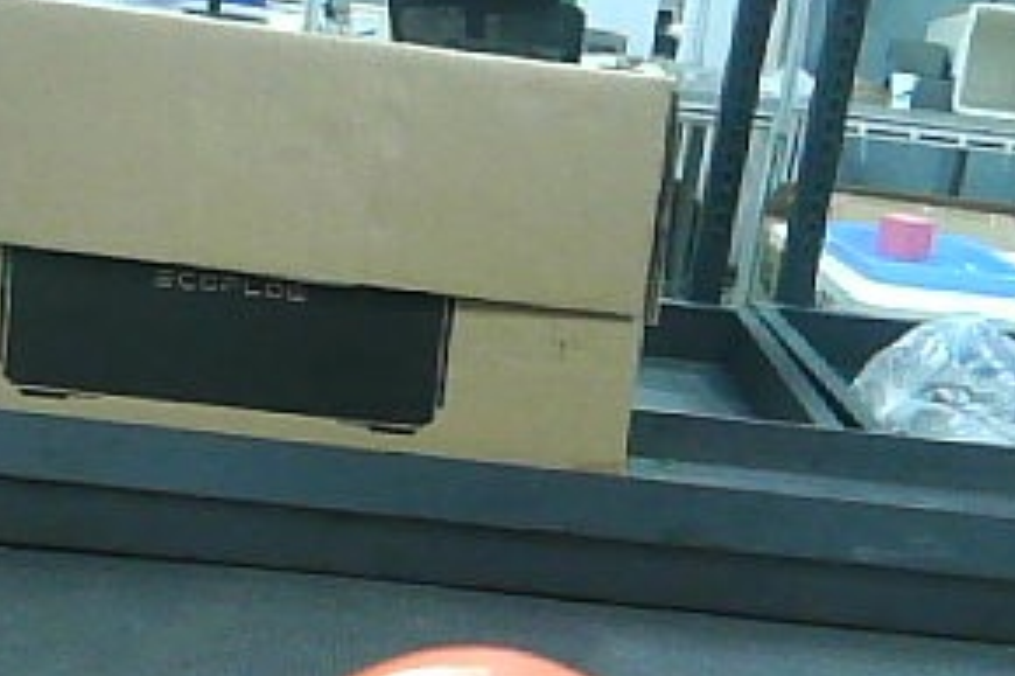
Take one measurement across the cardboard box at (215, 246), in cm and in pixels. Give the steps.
Real size ≈ 21.3 cm
Opposite edges: (195, 425), (240, 25)
Size in pixels = √((240 - 195)² + (425 - 25)²) = 403 px
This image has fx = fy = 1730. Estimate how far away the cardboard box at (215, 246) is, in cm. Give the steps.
Distance = focal length · real size / size in pixels = 1730 · 21.3 / 403 = 91.4 cm
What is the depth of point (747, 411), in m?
1.608
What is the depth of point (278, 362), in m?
0.934
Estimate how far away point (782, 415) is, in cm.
155.4
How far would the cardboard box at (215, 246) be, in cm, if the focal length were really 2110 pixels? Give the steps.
Distance = focal length · real size / size in pixels = 2110 · 21.3 / 403 = 111.5 cm
